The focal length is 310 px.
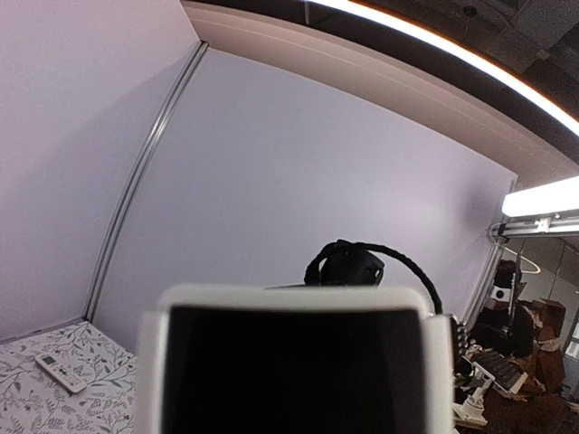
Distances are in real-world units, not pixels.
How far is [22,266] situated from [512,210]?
1119 mm

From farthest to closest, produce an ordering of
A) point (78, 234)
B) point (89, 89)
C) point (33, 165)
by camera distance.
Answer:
1. point (78, 234)
2. point (89, 89)
3. point (33, 165)

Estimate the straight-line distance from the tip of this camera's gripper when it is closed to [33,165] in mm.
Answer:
643

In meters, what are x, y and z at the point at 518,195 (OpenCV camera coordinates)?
(0.520, -0.038, 0.558)

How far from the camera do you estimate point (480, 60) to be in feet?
5.149

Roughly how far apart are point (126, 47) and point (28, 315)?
2.259 feet

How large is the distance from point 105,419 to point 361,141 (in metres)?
0.902

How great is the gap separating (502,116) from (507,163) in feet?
1.306

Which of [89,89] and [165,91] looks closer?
[89,89]

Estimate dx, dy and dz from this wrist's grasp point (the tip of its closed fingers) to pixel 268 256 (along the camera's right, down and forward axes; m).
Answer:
(-0.048, 0.061, 0.699)

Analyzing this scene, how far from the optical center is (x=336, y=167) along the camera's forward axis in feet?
2.621

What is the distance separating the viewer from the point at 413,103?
86.94 inches

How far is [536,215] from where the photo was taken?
1.659 ft

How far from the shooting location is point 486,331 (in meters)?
0.684

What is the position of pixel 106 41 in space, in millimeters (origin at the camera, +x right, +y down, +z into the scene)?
(-381, -363, 507)

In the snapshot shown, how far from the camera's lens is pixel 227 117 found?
2.742 ft

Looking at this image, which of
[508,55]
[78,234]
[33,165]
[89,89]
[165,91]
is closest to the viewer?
[33,165]

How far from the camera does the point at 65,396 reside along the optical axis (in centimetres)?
44.5

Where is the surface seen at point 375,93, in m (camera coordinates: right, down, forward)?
(0.704, -0.942, 2.250)

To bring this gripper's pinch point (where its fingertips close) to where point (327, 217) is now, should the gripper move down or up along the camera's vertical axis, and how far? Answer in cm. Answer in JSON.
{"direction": "up", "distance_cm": 4.0}

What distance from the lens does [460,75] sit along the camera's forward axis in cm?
213.9

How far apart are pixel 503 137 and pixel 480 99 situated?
1.241 ft

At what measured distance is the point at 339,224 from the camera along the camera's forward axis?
2.577ft

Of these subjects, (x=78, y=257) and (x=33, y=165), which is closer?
(x=33, y=165)

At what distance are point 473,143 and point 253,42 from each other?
6.651 feet

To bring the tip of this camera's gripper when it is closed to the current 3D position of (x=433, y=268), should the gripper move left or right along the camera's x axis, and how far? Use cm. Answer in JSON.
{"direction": "right", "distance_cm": 39.3}
